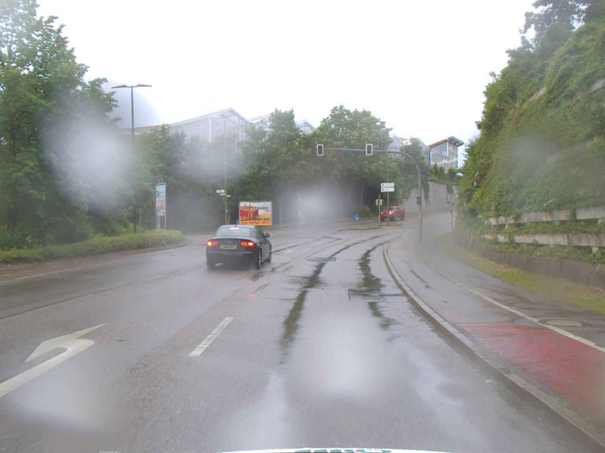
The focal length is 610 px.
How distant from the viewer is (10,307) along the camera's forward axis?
10.7m

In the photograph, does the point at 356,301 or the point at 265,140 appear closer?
the point at 356,301

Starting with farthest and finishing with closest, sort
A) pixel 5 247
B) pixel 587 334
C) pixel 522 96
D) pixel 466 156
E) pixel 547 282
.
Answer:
pixel 466 156
pixel 522 96
pixel 5 247
pixel 547 282
pixel 587 334

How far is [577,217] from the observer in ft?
47.2

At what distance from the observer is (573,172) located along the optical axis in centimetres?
1580

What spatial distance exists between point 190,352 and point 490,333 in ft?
12.9

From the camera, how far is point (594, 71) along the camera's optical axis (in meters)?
16.6

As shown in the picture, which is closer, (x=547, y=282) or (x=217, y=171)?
(x=547, y=282)

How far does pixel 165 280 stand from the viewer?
16.0 meters

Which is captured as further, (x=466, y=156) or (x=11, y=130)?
(x=466, y=156)

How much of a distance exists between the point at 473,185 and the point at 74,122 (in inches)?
861

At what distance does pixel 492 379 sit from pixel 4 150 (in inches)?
757

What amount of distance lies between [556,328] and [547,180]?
31.6 ft

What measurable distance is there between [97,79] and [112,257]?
6796 mm

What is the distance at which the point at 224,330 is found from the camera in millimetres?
8709

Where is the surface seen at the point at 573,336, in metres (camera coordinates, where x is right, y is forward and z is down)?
(3.42, 7.67, 1.32)

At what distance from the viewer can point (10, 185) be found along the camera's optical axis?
795 inches

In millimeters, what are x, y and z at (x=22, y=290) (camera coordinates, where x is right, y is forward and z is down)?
(-6183, 13609, 1346)

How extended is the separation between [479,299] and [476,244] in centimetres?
1313

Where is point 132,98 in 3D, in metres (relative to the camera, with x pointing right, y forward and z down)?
(-8.80, 31.80, -6.34)

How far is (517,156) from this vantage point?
20.8m

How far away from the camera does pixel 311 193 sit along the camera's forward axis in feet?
248

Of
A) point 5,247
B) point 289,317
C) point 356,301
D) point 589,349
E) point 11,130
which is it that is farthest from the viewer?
point 11,130
